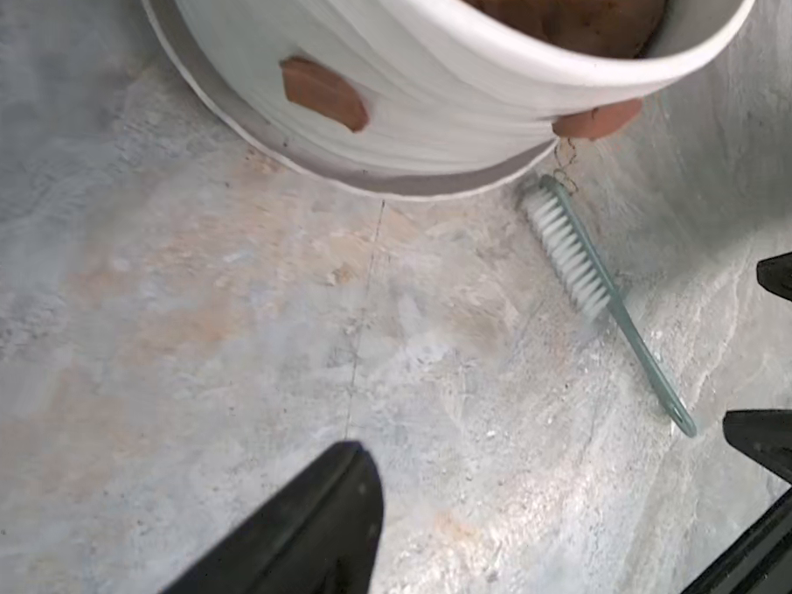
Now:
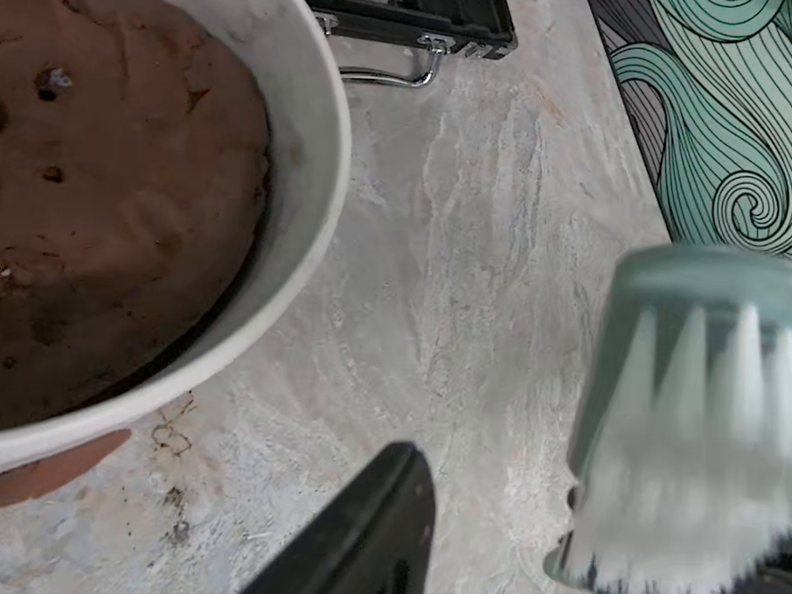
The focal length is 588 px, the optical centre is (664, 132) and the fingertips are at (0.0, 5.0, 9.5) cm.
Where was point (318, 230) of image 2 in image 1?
out of view
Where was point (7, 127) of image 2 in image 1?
out of view
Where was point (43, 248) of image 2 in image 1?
out of view
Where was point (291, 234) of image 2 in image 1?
out of view
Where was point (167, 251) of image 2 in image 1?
out of view
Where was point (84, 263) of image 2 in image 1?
out of view
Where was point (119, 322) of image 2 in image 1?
[592, 37]
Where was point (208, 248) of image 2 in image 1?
out of view
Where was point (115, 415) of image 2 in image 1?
[649, 73]
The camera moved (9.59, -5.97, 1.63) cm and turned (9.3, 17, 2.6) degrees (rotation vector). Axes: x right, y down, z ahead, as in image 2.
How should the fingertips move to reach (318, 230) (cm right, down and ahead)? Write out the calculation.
Match in image 1: out of view, so can't triangulate
Depth by eye ≈ 22.4 cm
Right of the camera ≈ -13.2 cm
Down from the camera ≈ 3.5 cm
From the fingertips = (right, down, depth) - fingertips = (-13.2, 3.5, 22.4) - (0.0, 5.0, 9.5) = (-13.2, -1.5, 12.9) cm
Between the fingers? no
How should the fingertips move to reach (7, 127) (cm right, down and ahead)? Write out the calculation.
Match in image 1: out of view, so can't triangulate
Depth by eye ≈ 20.9 cm
Right of the camera = (x - centre x) × depth / focal length = (7 - 664) × 20.9 / 588 = -23.4 cm
Down from the camera = (y - centre y) × depth / focal length = (127 - 132) × 20.9 / 588 = -0.2 cm
From the fingertips = (right, down, depth) - fingertips = (-23.4, -0.2, 20.9) - (0.0, 5.0, 9.5) = (-23.4, -5.2, 11.4) cm
Between the fingers? no
